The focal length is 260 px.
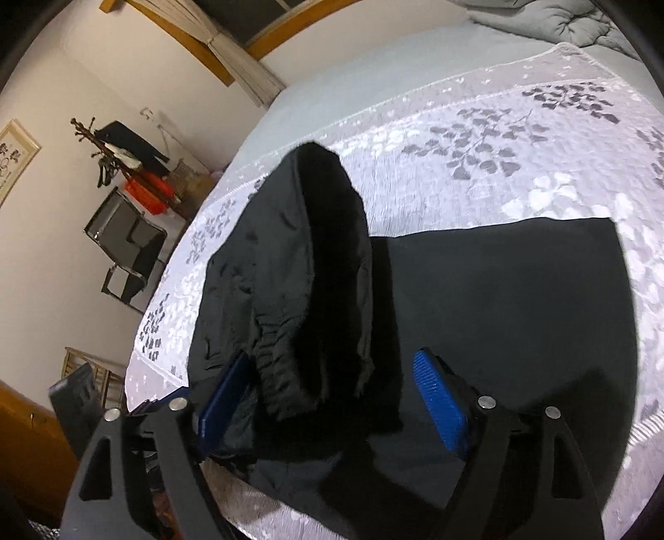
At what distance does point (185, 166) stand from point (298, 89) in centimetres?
158.6

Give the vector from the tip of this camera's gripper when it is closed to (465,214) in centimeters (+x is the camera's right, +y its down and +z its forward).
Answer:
(12.3, -10.0, 7.7)

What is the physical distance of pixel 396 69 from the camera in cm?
55.1

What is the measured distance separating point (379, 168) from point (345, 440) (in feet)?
1.055

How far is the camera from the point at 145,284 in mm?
1313

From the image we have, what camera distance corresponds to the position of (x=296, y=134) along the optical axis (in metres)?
0.633

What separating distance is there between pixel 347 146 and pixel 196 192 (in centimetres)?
216.1

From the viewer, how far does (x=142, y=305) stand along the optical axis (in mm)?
1706

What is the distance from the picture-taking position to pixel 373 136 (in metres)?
0.388

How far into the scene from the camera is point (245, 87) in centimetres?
145.9

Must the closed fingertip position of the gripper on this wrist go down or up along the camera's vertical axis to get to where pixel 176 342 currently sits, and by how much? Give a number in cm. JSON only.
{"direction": "down", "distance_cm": 7.0}

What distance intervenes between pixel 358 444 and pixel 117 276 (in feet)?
7.147

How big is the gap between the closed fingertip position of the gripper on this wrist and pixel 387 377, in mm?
33

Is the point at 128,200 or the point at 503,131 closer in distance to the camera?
the point at 503,131

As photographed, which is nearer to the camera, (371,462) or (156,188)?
(371,462)

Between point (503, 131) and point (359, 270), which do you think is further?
point (503, 131)

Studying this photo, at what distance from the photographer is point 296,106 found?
0.850 metres

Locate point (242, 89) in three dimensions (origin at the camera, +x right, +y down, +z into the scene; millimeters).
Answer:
(-762, -1650, 1601)

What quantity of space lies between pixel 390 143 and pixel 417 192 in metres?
0.147

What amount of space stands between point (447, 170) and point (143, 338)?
71.2 cm

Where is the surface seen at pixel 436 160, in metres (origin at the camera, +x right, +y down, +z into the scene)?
(0.127, -0.148, 0.264)

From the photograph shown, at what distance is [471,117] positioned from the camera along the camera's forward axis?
0.272 meters

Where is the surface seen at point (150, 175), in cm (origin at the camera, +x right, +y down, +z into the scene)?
(-148.6, -87.8, 155.1)

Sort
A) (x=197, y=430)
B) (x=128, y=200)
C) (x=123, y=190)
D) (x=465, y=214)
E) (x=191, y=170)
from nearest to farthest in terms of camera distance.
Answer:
1. (x=197, y=430)
2. (x=465, y=214)
3. (x=128, y=200)
4. (x=123, y=190)
5. (x=191, y=170)

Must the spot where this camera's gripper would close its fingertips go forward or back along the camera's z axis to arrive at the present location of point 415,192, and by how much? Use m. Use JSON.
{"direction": "forward", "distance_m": 0.129}

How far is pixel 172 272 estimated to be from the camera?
1.993 feet

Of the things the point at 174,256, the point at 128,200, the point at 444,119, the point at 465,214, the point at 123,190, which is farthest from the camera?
the point at 123,190
